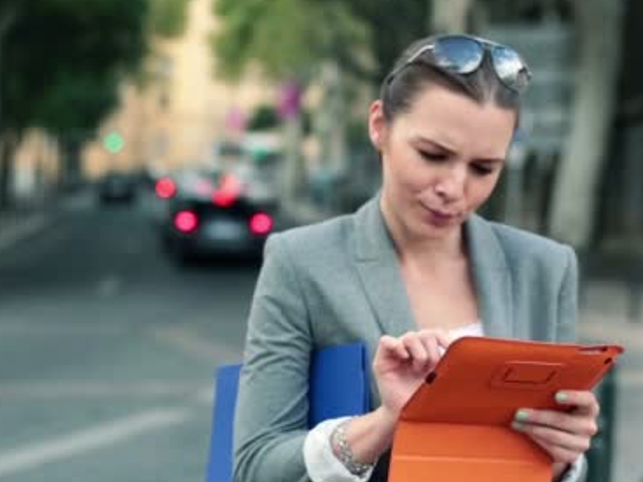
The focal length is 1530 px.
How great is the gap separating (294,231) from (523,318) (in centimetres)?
39

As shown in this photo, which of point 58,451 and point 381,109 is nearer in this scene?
point 381,109

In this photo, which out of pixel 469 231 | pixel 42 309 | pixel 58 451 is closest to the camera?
pixel 469 231

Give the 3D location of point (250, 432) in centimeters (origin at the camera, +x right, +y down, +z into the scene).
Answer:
(-11, 29, 232)

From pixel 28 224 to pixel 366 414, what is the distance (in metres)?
45.3

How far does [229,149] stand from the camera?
237ft

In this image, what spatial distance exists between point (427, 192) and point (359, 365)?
0.90ft

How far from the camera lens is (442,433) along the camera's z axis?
2196 mm

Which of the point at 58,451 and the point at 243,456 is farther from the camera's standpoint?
the point at 58,451

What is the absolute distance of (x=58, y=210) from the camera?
62.3m

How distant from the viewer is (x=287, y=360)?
7.54 ft

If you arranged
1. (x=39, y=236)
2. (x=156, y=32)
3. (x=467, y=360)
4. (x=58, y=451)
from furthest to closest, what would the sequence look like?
(x=156, y=32)
(x=39, y=236)
(x=58, y=451)
(x=467, y=360)

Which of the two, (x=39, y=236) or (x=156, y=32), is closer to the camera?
(x=39, y=236)

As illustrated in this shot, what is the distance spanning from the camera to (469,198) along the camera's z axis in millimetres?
2270

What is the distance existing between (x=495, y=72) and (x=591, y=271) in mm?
26556

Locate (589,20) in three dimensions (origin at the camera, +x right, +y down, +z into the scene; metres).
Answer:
(4.68, -3.85, 26.74)

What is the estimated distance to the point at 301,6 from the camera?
3957 centimetres

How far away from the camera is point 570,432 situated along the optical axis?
87.3 inches

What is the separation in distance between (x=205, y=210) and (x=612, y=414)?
2068cm

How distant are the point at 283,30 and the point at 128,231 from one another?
6846 millimetres

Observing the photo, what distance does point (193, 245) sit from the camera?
2644cm

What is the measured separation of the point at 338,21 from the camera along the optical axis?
4285 centimetres

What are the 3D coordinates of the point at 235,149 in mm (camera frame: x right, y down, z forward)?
(-4098, -4346, 72622)
